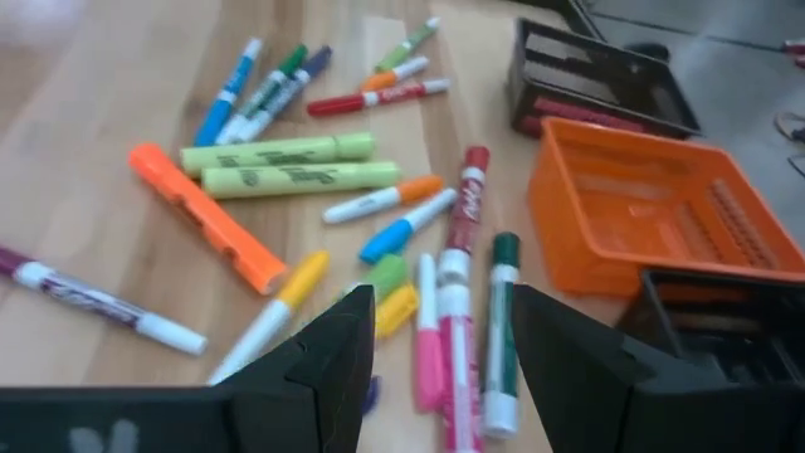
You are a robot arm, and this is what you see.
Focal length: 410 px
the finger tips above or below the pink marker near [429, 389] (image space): above
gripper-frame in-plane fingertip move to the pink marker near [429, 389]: 0.002 m right and 0.083 m down
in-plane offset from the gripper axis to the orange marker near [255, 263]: 0.086 m left and 0.034 m down
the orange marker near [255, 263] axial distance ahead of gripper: 0.091 m
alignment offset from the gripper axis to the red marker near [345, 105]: 0.056 m left and 0.034 m up
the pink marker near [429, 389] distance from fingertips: 0.101 m
